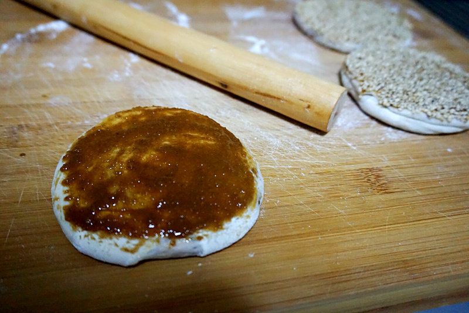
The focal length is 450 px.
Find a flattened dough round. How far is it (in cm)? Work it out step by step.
Pixel: (155, 187)
Opposite edges: (51, 192), (262, 180)
Size in pixels = √((262 - 51)² + (192 - 180)²) = 211 px
Real size ≈ 9.5 cm
Distance from the camera = focal length × real size / size in pixels = 450 × 9.5 / 211 = 20.3 cm
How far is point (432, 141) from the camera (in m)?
0.263
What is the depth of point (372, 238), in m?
0.215
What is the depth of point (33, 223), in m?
0.207
